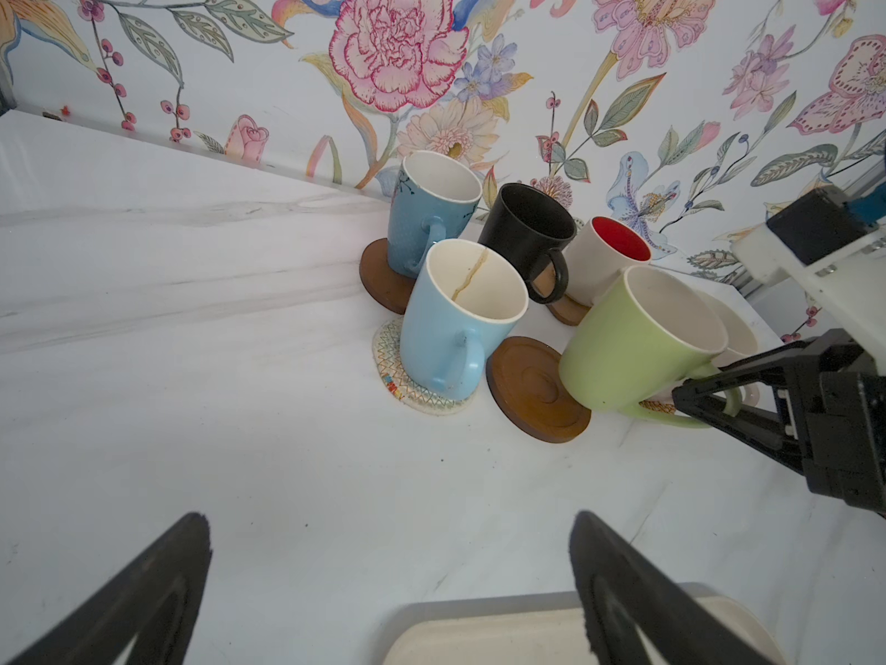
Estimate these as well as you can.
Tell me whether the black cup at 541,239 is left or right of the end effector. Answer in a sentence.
For the black cup at 541,239, it's right.
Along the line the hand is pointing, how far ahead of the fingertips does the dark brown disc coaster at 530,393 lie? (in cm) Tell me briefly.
23.1 centimetres forward.
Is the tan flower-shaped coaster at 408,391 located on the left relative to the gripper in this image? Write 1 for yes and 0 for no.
0
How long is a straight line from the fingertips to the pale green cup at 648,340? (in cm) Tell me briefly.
24.5 centimetres, roughly.
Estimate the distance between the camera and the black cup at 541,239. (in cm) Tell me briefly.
Roughly 35.6 centimetres from the viewpoint.
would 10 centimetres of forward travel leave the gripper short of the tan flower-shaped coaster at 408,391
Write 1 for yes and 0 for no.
1
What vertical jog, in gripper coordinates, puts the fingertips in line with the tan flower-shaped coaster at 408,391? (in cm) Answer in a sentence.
It's 10.7 centimetres down in the gripper's frame.
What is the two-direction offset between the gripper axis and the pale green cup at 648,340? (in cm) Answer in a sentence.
It's 17.9 centimetres right and 3.8 centimetres down.
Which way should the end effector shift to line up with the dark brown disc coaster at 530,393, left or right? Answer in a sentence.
That's right.
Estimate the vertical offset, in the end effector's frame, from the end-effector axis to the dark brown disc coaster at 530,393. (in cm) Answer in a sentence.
Go 13.1 centimetres down.
